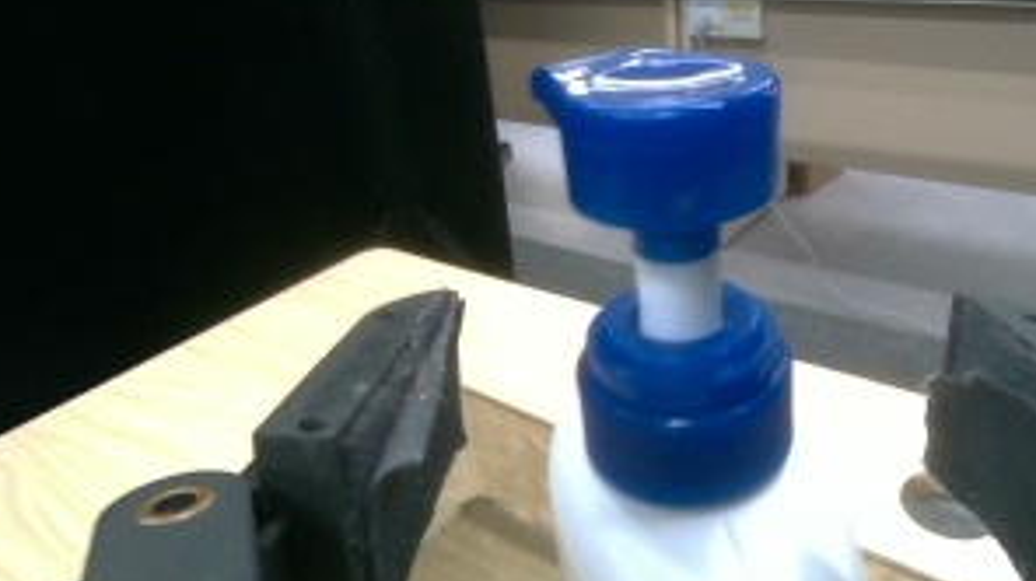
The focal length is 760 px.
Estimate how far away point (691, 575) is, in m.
0.115
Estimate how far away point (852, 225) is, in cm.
201.2
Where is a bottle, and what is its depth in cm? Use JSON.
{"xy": [708, 558], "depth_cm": 11.6}
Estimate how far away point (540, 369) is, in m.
0.520
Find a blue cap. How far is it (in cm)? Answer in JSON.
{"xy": [663, 113], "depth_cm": 9.5}
